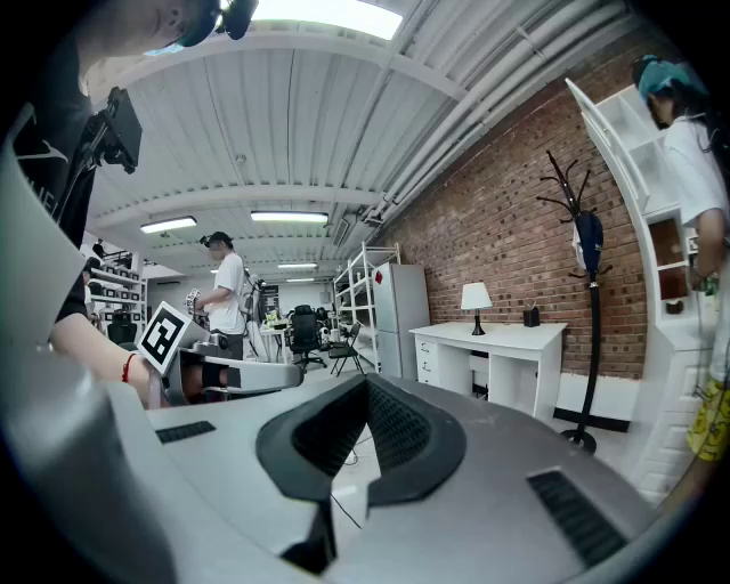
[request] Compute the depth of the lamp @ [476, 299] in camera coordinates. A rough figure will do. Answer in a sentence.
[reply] From the viewpoint of this photo, the lamp @ [476, 299] is 1.0 metres away.
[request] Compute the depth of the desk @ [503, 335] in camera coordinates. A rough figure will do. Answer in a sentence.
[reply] From the viewpoint of this photo, the desk @ [503, 335] is 0.9 metres away.
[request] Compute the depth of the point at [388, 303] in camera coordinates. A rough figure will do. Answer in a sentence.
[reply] From the viewpoint of this photo, the point at [388, 303] is 2.1 metres away.
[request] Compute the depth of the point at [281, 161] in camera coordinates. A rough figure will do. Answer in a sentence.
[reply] From the viewpoint of this photo, the point at [281, 161] is 1.8 metres away.
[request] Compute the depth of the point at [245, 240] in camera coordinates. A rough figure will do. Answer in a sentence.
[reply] From the viewpoint of this photo, the point at [245, 240] is 3.7 metres away.
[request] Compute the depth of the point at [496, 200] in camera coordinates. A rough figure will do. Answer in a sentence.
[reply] From the viewpoint of this photo, the point at [496, 200] is 1.2 metres away.
